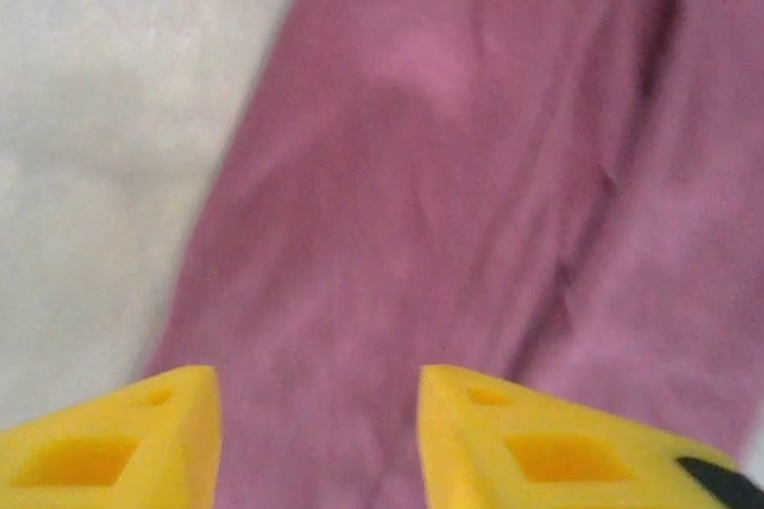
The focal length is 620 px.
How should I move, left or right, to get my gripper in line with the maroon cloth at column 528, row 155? right
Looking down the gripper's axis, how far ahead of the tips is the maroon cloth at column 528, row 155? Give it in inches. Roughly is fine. 4
